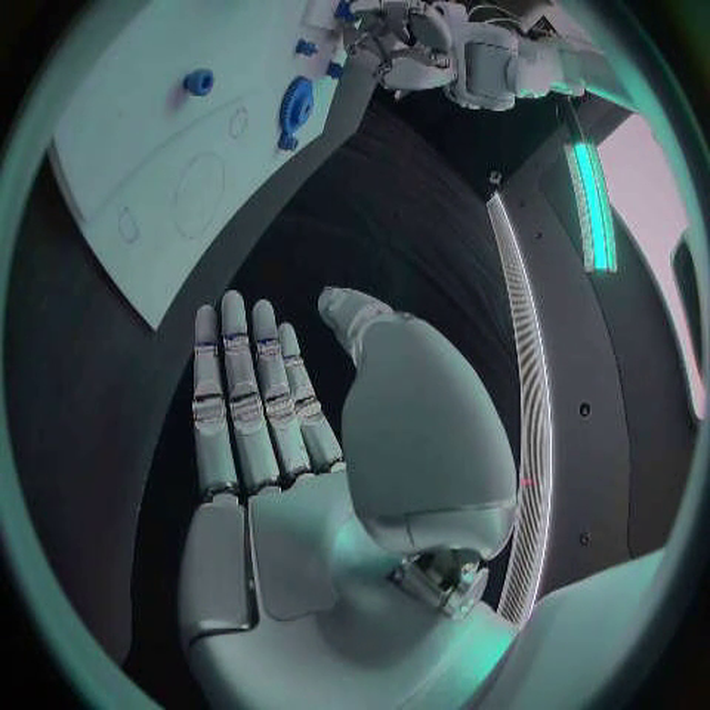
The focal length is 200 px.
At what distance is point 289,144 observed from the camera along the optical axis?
191mm
